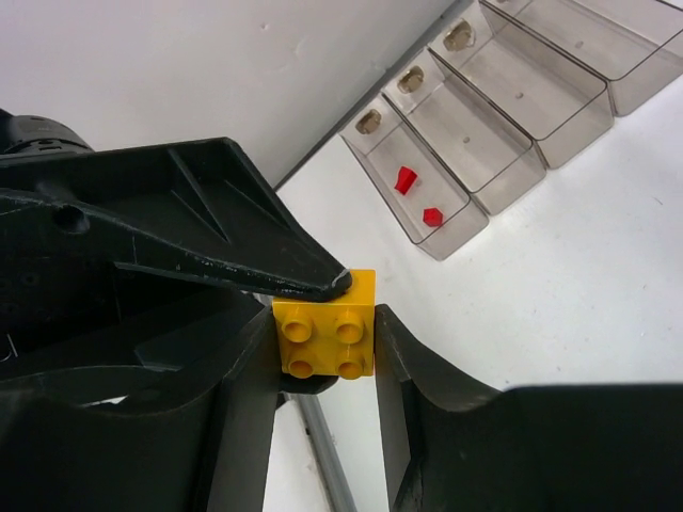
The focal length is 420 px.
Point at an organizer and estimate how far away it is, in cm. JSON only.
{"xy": [403, 168], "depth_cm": 55.2}
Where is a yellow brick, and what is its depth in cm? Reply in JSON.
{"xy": [326, 338], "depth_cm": 13.3}
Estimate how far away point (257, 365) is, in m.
0.102
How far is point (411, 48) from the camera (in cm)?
73.0
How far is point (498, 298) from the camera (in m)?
0.439
